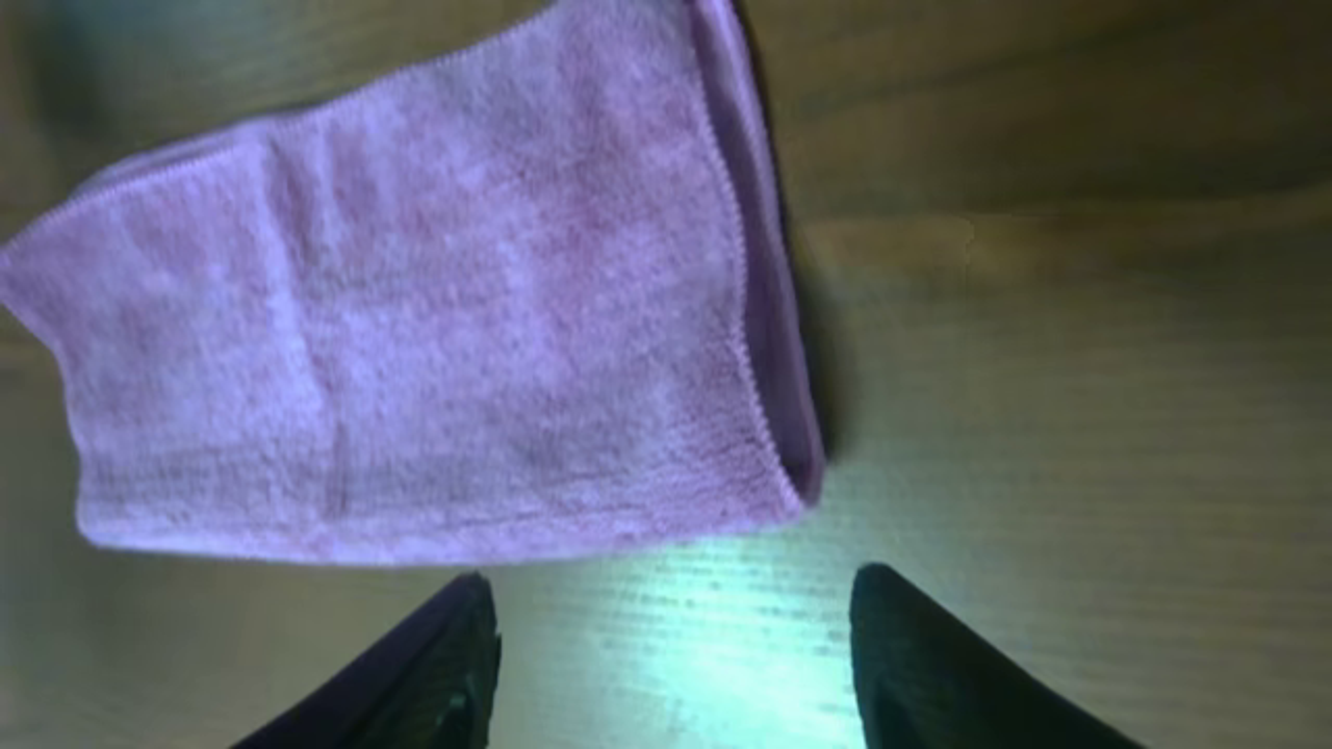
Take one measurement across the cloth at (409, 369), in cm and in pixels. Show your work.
Real span ~ 14.7 cm
Edge pixels: (362, 90), (443, 561)
Span in pixels = sqrt((443 - 362)**2 + (561 - 90)**2) = 478 px
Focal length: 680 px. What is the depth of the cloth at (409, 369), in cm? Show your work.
Distance = focal length * real span / span in pixels = 680 * 14.7 / 478 = 20.9 cm
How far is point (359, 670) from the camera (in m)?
0.066
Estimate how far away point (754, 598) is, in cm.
18.5
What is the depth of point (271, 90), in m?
0.233
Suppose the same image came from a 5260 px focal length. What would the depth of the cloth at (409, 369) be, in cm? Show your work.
Distance = focal length * real span / span in pixels = 5260 * 14.7 / 478 = 161.8 cm
